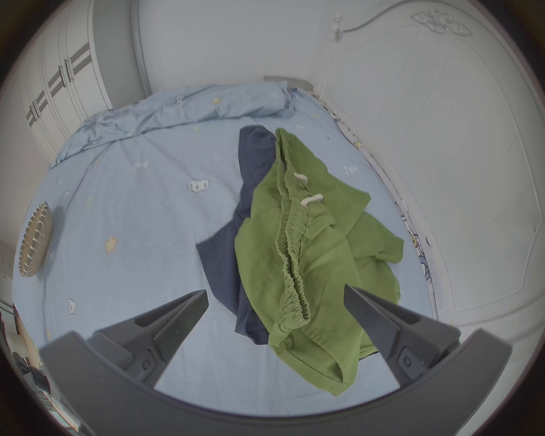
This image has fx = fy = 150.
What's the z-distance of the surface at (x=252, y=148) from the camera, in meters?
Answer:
0.340 m
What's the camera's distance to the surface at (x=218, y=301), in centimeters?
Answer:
19.6 cm
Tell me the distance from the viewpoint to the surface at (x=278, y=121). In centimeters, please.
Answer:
48.5 cm
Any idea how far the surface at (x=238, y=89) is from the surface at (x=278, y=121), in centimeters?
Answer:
23.6 cm
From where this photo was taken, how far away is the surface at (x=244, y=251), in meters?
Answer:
0.190 m
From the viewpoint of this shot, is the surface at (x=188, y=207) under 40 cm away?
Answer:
yes
